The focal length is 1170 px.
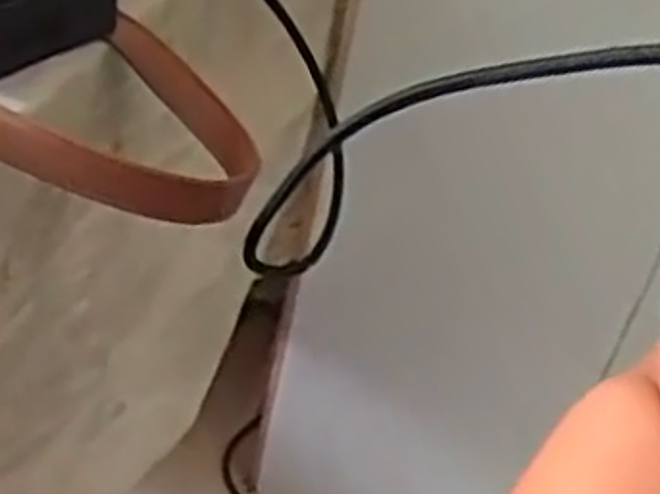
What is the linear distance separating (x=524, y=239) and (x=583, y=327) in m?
0.104

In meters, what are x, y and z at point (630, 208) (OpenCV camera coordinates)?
(0.209, -0.028, 0.860)

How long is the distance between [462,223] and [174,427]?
277 mm

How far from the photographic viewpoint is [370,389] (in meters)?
0.983

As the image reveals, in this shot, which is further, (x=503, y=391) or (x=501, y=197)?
(x=503, y=391)

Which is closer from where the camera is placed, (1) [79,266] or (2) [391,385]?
(1) [79,266]

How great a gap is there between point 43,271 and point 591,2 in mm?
568

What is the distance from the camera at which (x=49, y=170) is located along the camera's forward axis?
0.432 meters

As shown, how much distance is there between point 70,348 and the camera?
23.63 inches

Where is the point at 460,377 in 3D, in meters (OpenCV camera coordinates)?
(0.102, 0.103, 0.953)

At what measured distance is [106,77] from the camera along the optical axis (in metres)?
0.513

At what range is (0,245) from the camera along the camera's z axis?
48.5 cm

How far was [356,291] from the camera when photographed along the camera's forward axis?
2.981ft

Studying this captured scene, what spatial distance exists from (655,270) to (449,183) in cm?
18.1

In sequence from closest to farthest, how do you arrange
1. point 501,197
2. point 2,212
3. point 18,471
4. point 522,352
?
point 2,212, point 18,471, point 501,197, point 522,352

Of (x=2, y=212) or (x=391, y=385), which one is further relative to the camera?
(x=391, y=385)

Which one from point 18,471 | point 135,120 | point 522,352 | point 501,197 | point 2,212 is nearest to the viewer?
point 2,212

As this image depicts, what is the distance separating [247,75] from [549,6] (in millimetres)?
302

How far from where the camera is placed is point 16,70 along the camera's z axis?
47.7cm

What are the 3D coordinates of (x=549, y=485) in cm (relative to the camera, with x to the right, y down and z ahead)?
(6.9, 7.6, 39.3)

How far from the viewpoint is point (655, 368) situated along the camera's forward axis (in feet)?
1.392

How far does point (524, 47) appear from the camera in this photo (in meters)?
0.948

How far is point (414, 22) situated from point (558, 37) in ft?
0.422
